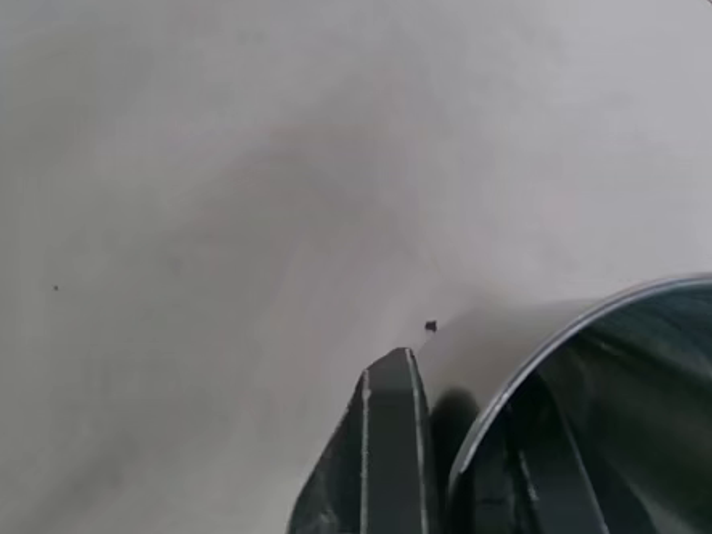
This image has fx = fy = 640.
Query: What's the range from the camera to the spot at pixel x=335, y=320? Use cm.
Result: 14.8 cm.
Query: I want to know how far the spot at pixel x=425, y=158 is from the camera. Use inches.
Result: 6.9 in.
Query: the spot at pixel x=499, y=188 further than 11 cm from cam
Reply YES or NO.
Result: YES.
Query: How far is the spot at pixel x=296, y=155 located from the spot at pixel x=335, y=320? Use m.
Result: 0.045 m.
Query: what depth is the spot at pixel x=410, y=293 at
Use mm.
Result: 157 mm.
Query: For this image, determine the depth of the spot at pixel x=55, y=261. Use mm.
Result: 133 mm.
